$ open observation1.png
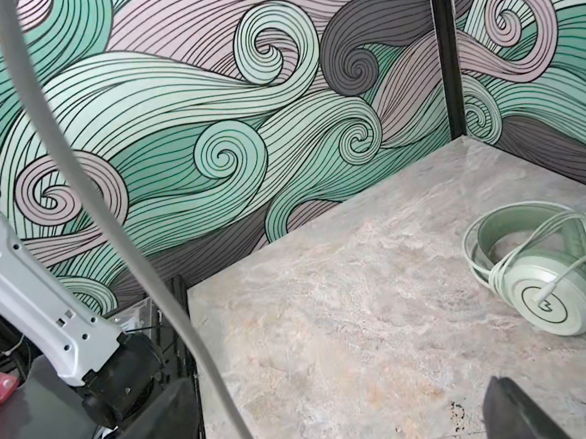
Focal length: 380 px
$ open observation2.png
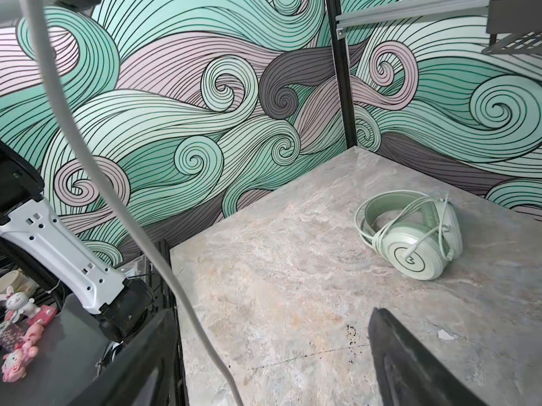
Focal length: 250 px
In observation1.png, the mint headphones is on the right.
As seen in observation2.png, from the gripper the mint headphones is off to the right.
